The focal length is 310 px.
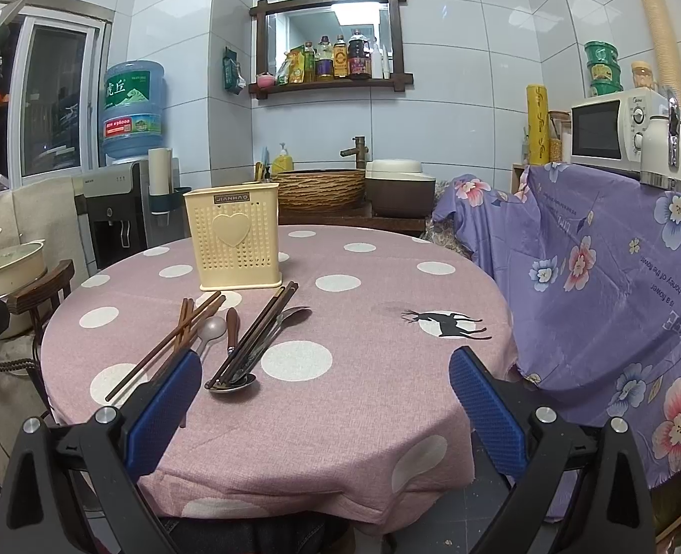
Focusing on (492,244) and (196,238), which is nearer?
(196,238)

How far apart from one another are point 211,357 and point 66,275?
0.558 metres

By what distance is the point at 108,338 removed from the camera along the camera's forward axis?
1.009 feet

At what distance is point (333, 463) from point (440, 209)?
881mm

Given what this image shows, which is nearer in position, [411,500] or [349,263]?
[411,500]

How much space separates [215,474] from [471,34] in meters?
1.711

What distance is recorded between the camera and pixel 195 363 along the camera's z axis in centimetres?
9.9

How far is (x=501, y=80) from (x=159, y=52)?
1.579 m

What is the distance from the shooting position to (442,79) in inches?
45.54

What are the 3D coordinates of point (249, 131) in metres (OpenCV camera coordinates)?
(-0.441, -0.710, 1.346)

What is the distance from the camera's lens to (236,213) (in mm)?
418

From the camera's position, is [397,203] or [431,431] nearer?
[431,431]

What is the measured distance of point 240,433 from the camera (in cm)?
20.7

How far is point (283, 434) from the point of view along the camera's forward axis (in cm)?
20.9

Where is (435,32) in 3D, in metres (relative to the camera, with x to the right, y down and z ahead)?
(0.472, -1.140, 1.063)

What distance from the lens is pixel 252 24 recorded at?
1.141 m

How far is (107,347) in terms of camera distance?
0.954 feet

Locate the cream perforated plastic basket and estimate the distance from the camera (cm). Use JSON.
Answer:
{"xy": [236, 238], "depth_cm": 43.3}
